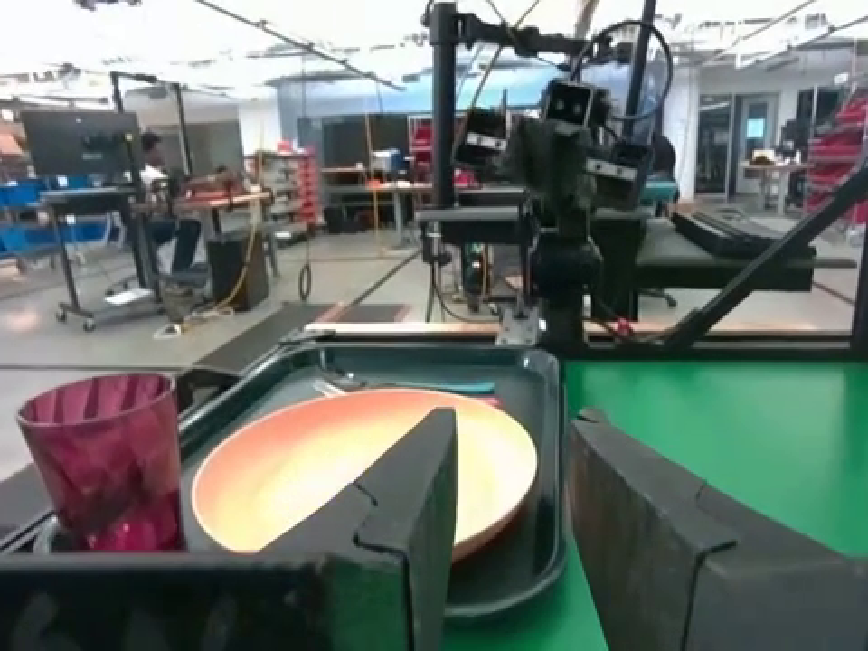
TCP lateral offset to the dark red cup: 20.9 centimeters to the left
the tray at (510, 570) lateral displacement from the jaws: 2.4 centimeters to the right
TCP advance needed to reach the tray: 21.1 centimeters
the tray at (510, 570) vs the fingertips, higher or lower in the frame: lower
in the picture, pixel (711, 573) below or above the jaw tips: below
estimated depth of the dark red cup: 32.2 centimeters
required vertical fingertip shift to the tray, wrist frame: 22.3 centimeters down
